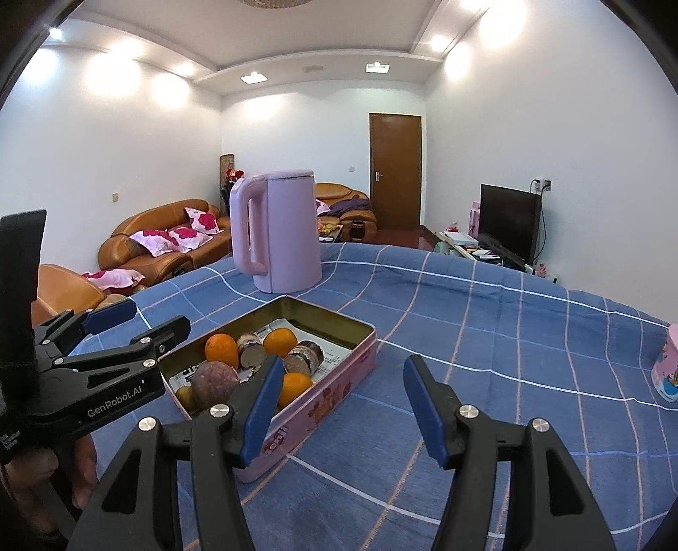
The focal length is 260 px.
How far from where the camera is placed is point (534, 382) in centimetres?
22.9

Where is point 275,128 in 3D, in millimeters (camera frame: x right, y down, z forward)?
(-1114, -2757, 3671)

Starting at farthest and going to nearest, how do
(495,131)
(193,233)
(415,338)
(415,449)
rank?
1. (193,233)
2. (495,131)
3. (415,338)
4. (415,449)

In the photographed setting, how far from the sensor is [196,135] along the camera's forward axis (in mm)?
3007

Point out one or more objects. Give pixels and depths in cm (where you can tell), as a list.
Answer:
- small pink cup (668,369)
- purple fruit (214,382): 20.2 cm

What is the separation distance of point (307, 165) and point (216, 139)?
173.0 cm

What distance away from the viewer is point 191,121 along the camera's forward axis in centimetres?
281.2

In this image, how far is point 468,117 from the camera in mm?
2087

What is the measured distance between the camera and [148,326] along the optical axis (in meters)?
0.328

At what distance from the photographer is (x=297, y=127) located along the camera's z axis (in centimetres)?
367.0

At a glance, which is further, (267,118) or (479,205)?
(267,118)

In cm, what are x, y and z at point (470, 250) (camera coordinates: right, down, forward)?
(99.3, -31.4, 181.0)

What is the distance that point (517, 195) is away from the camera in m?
1.335

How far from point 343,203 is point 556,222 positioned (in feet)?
9.154

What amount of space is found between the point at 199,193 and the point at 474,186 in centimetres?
372.1

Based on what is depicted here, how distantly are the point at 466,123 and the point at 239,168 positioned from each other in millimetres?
3637

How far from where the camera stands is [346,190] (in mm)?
3805

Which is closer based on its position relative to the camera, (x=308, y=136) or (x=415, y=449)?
(x=415, y=449)
